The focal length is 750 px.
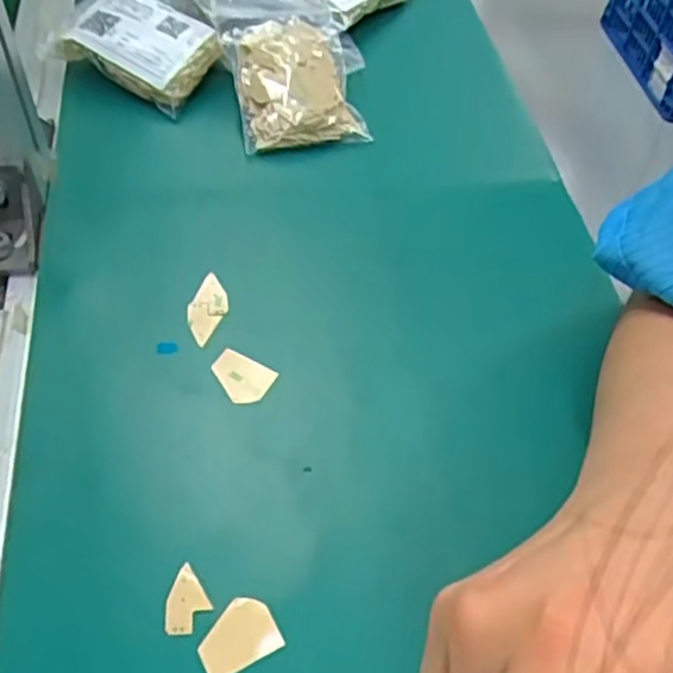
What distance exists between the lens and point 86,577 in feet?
0.960

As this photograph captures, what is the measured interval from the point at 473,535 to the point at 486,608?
17.2 cm

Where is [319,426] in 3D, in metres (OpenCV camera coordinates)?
(-0.008, 0.041, 0.343)

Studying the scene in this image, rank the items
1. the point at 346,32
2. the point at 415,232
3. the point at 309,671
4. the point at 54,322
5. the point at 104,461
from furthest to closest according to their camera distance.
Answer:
the point at 346,32 → the point at 415,232 → the point at 54,322 → the point at 104,461 → the point at 309,671

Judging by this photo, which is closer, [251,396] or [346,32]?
[251,396]

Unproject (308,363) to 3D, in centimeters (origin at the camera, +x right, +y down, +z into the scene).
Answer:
(-1.4, 1.3, 36.3)

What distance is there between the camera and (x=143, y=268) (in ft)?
1.318

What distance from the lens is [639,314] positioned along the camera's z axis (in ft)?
0.957

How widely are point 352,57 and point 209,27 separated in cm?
9.4

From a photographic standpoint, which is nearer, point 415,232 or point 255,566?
point 255,566

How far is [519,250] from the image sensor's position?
41.6 centimetres

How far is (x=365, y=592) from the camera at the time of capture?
30.1 cm

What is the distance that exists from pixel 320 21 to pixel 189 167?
139 millimetres

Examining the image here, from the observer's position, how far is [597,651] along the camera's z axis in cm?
13.7

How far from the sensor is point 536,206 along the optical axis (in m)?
0.435

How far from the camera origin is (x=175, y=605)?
28.6 centimetres

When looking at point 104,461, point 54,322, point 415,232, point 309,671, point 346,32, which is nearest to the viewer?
point 309,671

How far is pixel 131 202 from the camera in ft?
1.413

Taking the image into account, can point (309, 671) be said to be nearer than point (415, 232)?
Yes

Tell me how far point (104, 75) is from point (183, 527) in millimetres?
300

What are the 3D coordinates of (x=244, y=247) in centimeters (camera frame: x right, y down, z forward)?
(-4.9, -4.7, 40.0)

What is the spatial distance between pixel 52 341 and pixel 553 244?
26.8cm

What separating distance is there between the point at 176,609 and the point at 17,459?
0.099 metres
